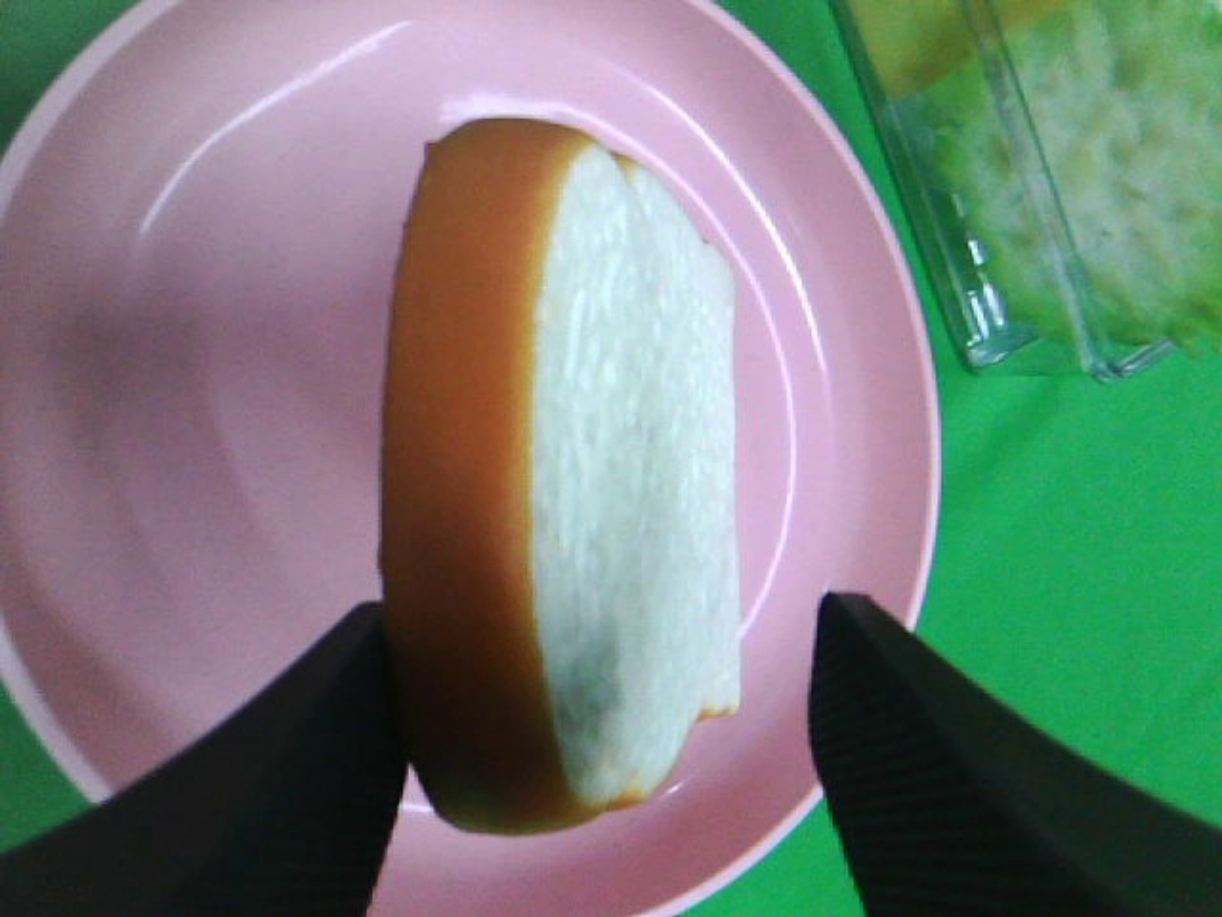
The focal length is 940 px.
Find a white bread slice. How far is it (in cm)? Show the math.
Location: (562, 553)
Edge pixels: (553, 124), (562, 825)
Size in the image = √((562 - 553)² + (825 - 124)²) = 701 px
Physical size ≈ 8.0 cm
Distance from the camera = focal length · physical size / size in the image = 940 · 8.0 / 701 = 10.7 cm
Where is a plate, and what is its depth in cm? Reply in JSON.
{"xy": [205, 186], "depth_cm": 18.2}
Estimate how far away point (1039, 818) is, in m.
0.07
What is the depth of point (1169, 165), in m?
0.22
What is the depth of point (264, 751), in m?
0.08
